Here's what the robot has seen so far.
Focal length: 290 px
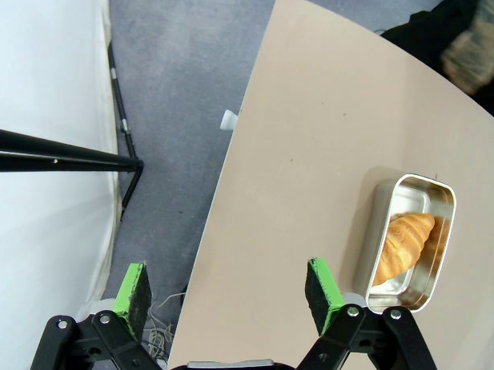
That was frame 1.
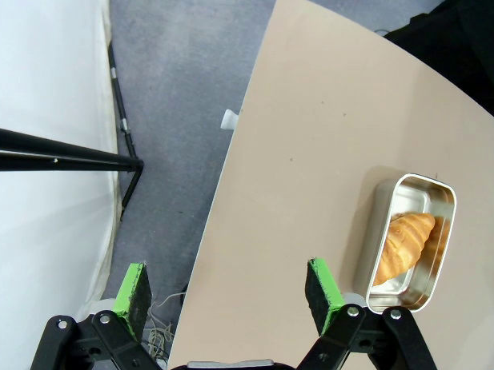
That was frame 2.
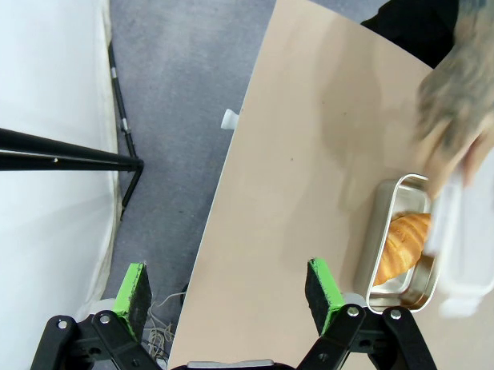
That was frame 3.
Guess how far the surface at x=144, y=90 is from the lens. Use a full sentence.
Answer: The picture puts the surface at x=144, y=90 at a depth of 113.5 centimeters.
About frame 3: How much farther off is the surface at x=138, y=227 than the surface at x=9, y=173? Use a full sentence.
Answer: The front-to-back separation from the surface at x=9, y=173 back to the surface at x=138, y=227 is 69.4 centimeters.
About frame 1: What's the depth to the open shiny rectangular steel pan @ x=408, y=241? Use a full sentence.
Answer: The open shiny rectangular steel pan @ x=408, y=241 is at a depth of 33.2 centimeters.
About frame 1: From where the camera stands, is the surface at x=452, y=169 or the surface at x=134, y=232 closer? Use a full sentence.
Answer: Out of the surface at x=452, y=169 and the surface at x=134, y=232, closest to the camera is the surface at x=452, y=169.
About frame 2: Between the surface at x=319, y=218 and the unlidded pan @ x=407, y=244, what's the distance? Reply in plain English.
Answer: Straight-line distance, the surface at x=319, y=218 to the unlidded pan @ x=407, y=244: 12.3 centimeters.
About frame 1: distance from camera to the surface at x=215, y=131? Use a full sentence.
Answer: Along the camera's viewing axis, the surface at x=215, y=131 is 118.1 centimeters out.
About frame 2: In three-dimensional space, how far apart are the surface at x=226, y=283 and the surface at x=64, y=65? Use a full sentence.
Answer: The distance from the surface at x=226, y=283 to the surface at x=64, y=65 is 86.4 centimeters.
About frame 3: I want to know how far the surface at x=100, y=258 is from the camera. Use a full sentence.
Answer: The camera sees the surface at x=100, y=258 at a depth of 102.1 centimeters.
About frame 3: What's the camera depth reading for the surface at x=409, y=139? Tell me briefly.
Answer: The depth of the surface at x=409, y=139 is 37.3 centimeters.
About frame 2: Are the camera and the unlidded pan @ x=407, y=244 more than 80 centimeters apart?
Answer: no
